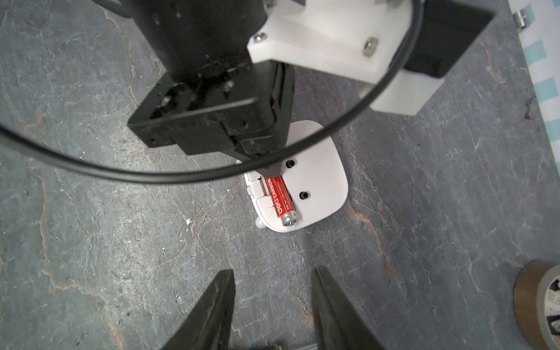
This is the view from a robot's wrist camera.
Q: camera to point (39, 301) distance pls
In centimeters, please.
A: approx. 16.8cm
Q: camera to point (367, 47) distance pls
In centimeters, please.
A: approx. 8.8cm
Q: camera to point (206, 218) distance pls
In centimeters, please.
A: approx. 20.3cm
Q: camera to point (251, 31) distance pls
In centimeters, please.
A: approx. 8.4cm
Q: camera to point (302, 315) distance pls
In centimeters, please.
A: approx. 20.7cm
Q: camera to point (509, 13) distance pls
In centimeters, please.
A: approx. 32.9cm
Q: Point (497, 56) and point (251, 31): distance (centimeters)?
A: approx. 41.9cm
